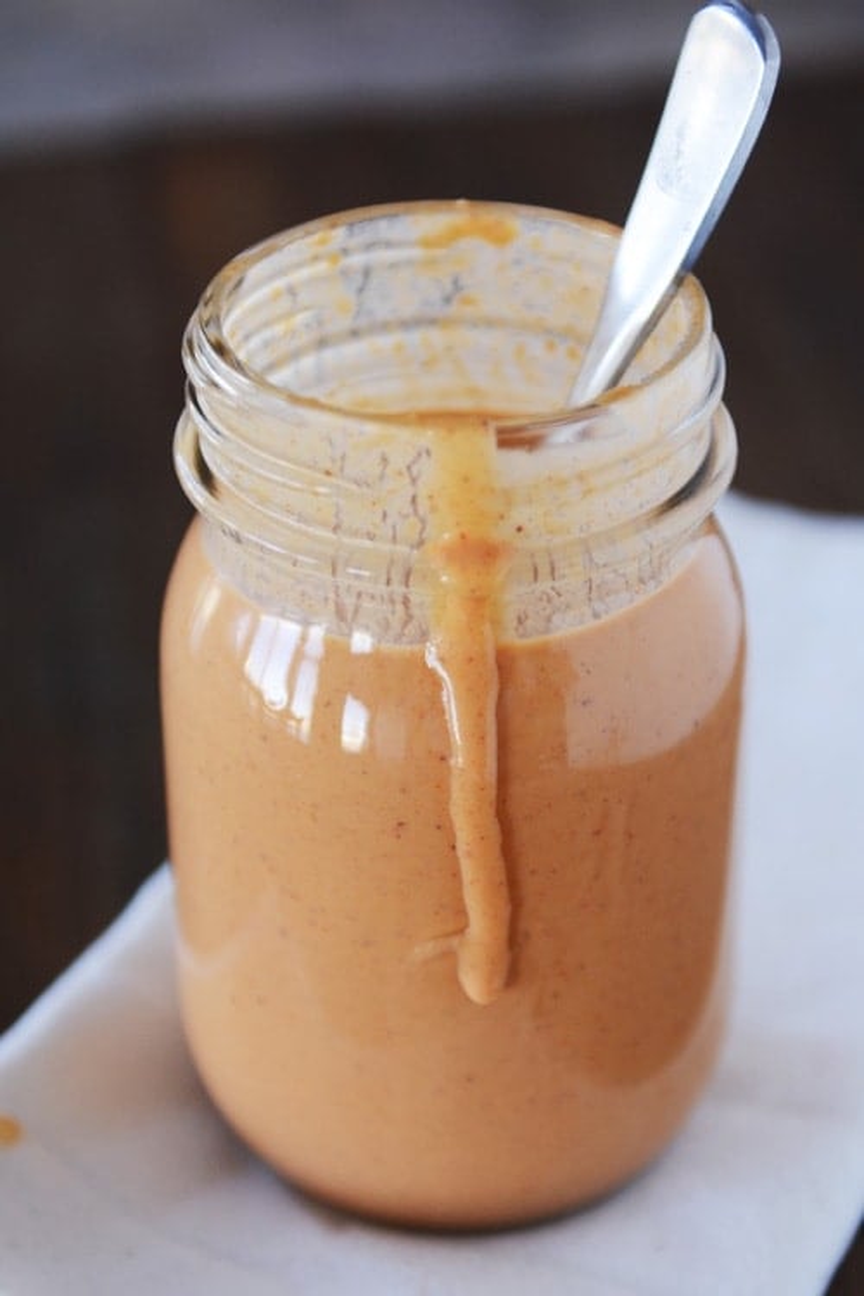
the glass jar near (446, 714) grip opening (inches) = 3.0
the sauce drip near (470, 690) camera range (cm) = 37.6
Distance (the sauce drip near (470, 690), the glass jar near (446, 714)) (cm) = 0.5
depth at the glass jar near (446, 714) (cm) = 37.9
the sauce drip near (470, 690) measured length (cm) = 7.6
